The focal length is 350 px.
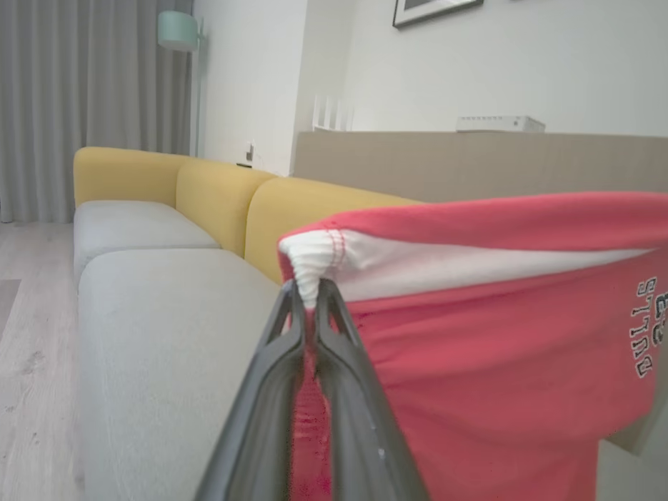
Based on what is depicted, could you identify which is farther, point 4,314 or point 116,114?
point 116,114

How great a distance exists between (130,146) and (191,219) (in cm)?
146.4

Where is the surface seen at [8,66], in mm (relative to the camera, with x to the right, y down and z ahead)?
(-2323, -1323, 2286)

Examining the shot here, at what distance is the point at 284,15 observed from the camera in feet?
5.722

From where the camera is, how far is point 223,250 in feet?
4.677

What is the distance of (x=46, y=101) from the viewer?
2471mm

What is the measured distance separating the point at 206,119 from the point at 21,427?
97.38 inches

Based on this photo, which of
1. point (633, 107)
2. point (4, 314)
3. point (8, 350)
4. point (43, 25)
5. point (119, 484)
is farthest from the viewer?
point (43, 25)

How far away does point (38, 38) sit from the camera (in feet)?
7.711

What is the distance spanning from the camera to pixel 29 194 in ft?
8.351

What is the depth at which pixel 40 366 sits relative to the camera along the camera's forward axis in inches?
40.45

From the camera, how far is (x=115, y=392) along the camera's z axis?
54.4 centimetres

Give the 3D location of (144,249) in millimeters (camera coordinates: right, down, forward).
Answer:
(-701, -6, 1246)

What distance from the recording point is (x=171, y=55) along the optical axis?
114.71 inches

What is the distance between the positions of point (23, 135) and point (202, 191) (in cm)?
181.7

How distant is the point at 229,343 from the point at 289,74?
1.463 m

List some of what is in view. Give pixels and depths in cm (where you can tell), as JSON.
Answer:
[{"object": "garment", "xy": [495, 349]}, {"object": "grey seat", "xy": [166, 335], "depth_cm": 70.2}, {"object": "tan panel", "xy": [495, 164], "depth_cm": 95.3}]

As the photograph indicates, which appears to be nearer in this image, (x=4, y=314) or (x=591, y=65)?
(x=591, y=65)
